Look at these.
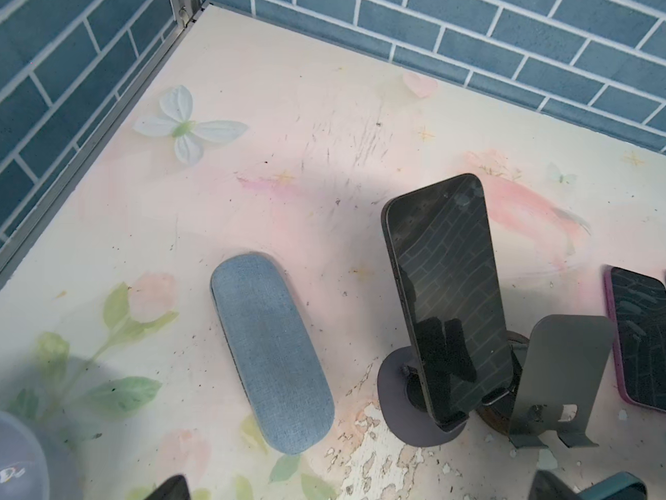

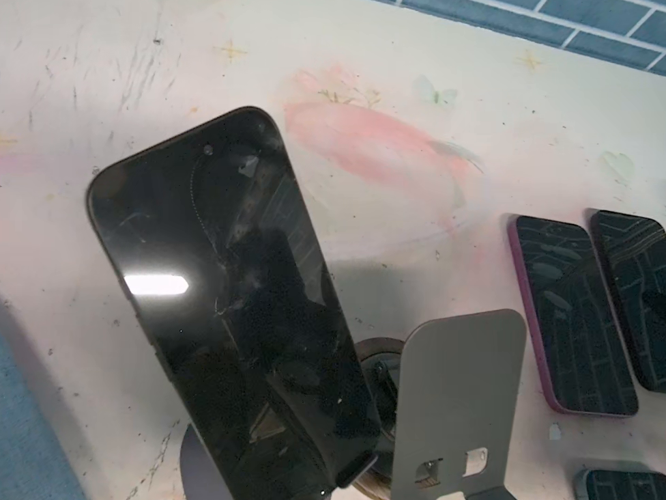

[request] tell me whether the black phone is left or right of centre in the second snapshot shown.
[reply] Left.
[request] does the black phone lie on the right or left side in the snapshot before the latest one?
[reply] Right.
